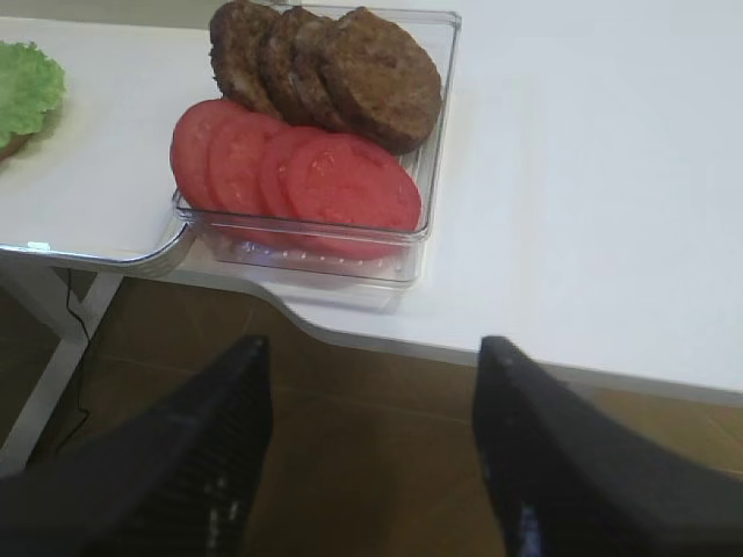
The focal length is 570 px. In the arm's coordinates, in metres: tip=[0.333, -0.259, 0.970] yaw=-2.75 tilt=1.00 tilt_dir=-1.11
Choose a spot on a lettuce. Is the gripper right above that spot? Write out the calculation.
Lettuce: at (31, 80)
Where the gripper would land: (406, 520)
Gap right in the picture: about -0.246 m
Gap up in the picture: about 0.275 m
Picture right, in the arm's axes = (cos(yaw), sin(yaw)) = (cos(-2.75), sin(-2.75)) = (-0.924, -0.382)
Picture up, in the arm's axes = (-sin(yaw), cos(yaw)) = (0.382, -0.924)
Move = gap right * picture right + gap up * picture up = -0.246 * (-0.924, -0.382) + 0.275 * (0.382, -0.924) = (0.332, -0.160) m
Goal = tip + move = (0.333, -0.259) + (0.332, -0.160) = (0.665, -0.419) m
Distance to move = sqrt(0.332^2 + (-0.160)^2) = 0.369 m
Lined up (within 0.02 m)? 0.369 >= 0.02, so no
